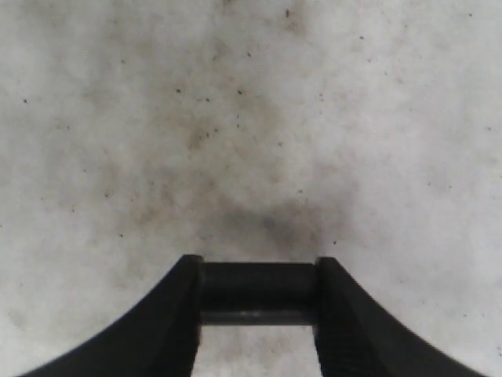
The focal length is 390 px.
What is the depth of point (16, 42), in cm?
13.3
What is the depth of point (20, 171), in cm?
14.0
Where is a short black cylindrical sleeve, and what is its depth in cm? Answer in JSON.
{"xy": [259, 292], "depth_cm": 11.1}
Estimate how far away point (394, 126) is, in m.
0.136
